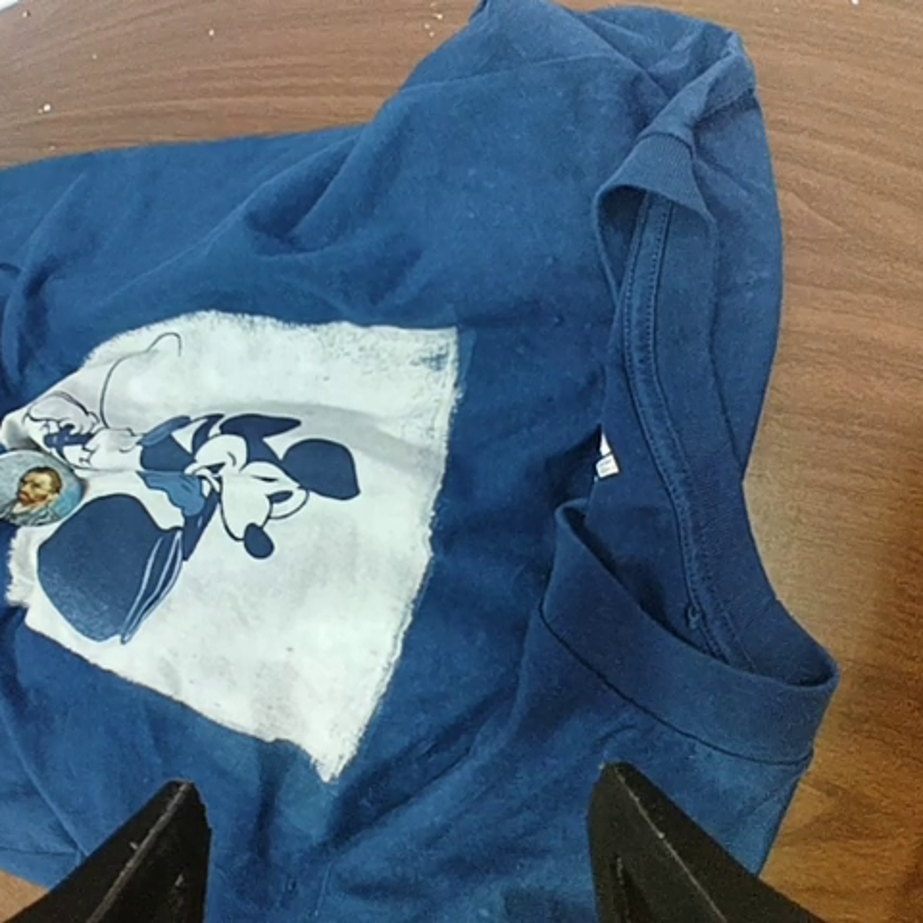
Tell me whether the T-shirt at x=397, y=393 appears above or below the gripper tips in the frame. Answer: Above.
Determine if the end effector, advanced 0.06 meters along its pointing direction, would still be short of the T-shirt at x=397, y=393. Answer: Yes.
